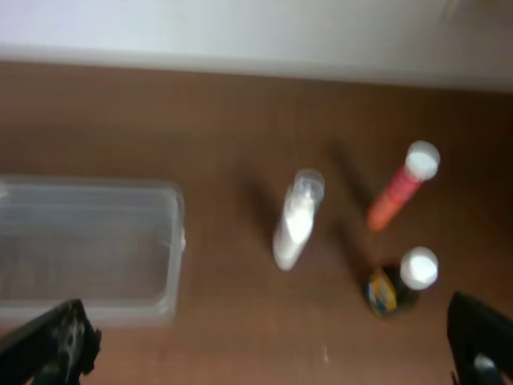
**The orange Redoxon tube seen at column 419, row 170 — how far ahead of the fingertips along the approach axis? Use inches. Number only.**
10.9

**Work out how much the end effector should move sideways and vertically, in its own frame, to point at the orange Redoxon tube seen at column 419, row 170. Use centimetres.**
right: 17.6 and down: 6.2

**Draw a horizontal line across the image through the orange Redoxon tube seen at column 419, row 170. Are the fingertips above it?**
no

